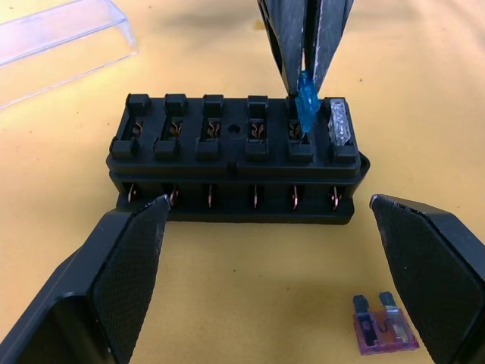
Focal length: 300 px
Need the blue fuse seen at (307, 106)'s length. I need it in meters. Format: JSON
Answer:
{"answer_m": 0.020}
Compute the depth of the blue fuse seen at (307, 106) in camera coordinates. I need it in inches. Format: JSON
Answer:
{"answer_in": 3.8}
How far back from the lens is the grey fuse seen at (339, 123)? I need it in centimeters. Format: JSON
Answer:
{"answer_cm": 10.6}
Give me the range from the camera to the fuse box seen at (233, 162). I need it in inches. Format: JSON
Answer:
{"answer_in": 4.0}
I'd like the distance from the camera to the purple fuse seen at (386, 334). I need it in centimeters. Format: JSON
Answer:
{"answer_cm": 9.1}
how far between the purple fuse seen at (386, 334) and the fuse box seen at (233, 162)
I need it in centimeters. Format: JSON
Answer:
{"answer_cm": 7.2}
